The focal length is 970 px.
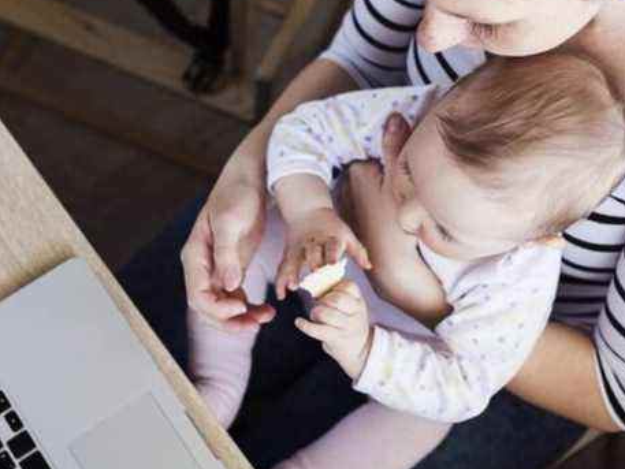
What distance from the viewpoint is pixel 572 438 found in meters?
1.18

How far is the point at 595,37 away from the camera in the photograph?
906 mm

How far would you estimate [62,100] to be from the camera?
188 cm

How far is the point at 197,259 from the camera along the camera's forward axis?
1.00m

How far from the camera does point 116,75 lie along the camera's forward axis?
191 centimetres

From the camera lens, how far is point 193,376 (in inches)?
44.1

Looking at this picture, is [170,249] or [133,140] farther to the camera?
[133,140]

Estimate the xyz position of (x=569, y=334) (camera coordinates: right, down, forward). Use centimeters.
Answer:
(28, 11, 107)

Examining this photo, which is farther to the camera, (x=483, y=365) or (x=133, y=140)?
(x=133, y=140)

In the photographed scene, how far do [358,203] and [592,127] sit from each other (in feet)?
1.02

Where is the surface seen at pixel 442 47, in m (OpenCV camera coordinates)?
(0.11, -0.16, 0.84)

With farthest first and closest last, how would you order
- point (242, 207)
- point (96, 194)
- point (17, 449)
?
1. point (96, 194)
2. point (242, 207)
3. point (17, 449)

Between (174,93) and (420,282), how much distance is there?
1005 mm

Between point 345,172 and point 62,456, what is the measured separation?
18.1 inches

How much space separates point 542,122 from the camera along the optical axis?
2.71 feet

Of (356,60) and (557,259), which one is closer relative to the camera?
(557,259)

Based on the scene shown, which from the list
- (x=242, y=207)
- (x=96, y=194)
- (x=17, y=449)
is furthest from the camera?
(x=96, y=194)

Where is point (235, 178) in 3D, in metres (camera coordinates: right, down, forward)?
(-0.09, -0.06, 1.08)

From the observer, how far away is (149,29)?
6.35ft

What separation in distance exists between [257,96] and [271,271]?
67 centimetres

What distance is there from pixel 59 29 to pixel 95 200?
0.33 metres

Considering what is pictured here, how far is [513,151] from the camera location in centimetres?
83

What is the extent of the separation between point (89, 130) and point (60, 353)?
1069 millimetres
